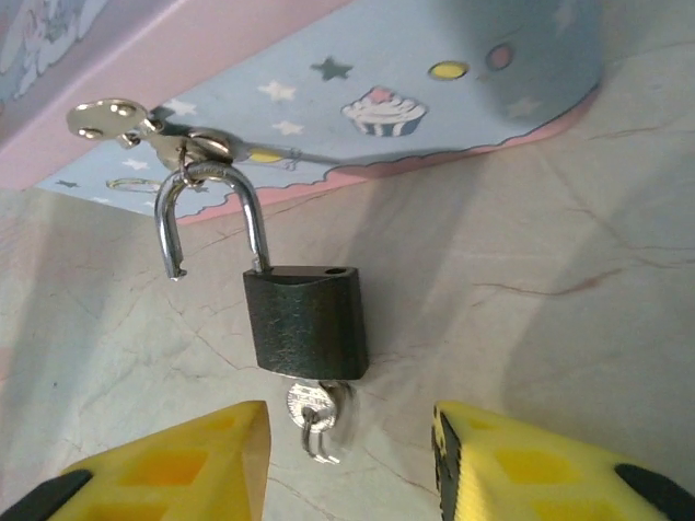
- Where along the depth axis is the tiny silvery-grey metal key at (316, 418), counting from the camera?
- around 122 mm
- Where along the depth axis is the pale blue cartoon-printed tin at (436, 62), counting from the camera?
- around 74 mm
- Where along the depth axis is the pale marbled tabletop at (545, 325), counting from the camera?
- around 91 mm
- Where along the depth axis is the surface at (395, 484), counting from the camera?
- around 106 mm
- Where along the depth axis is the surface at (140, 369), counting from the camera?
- around 192 mm
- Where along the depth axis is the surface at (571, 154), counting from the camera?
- around 93 mm
